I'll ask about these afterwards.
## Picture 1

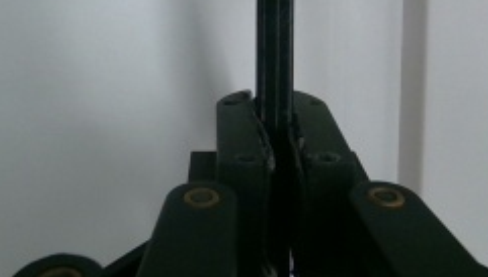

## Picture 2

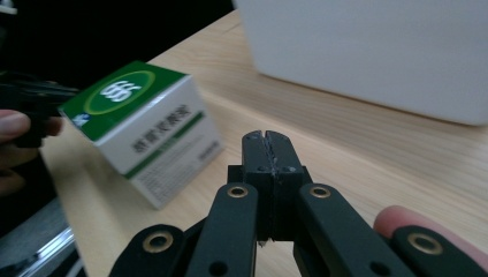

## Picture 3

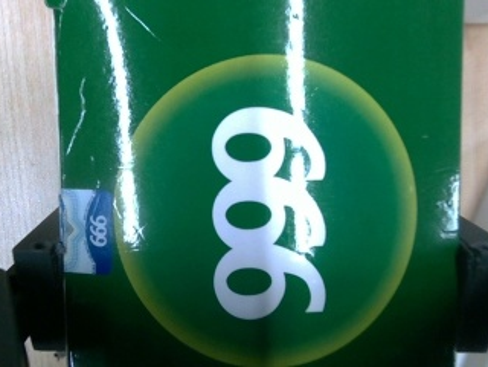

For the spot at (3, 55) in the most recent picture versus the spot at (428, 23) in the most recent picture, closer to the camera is the spot at (428, 23) in the most recent picture.
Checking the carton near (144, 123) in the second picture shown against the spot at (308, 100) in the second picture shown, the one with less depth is the carton near (144, 123) in the second picture shown.
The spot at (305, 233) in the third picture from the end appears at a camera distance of 0.080 meters.
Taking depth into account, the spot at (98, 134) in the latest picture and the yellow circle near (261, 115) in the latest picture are 0.027 meters apart.
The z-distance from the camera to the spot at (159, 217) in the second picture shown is 0.187 meters.
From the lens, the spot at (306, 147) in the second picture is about 0.196 meters away.
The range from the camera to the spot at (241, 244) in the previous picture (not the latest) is 0.052 meters.
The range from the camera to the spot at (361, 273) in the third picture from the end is 0.072 meters.
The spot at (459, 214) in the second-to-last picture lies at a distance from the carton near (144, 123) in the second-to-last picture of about 0.187 meters.
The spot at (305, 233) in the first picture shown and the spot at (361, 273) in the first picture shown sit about 0.012 meters from each other.
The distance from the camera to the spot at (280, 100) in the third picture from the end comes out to 0.089 meters.
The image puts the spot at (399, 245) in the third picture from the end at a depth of 0.064 meters.
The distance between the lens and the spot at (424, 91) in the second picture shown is 0.171 meters.
